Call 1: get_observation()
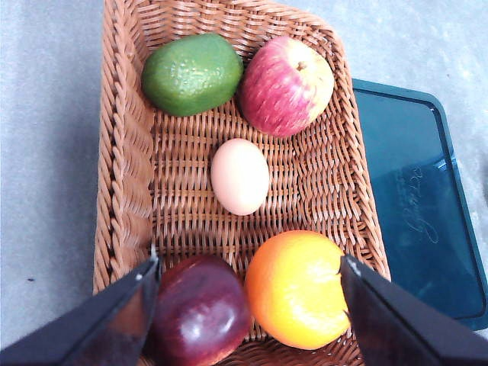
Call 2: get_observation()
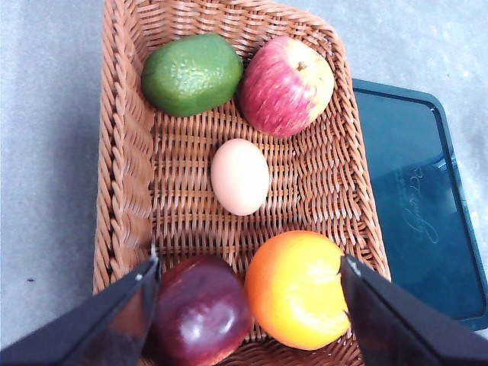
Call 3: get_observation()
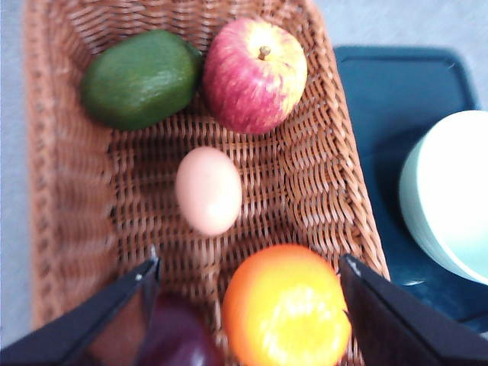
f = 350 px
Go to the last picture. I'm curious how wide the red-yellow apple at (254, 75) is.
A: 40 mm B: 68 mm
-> B
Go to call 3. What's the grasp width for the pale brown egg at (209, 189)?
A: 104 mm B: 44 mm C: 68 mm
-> B
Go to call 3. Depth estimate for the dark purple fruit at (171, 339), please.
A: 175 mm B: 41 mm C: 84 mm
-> A
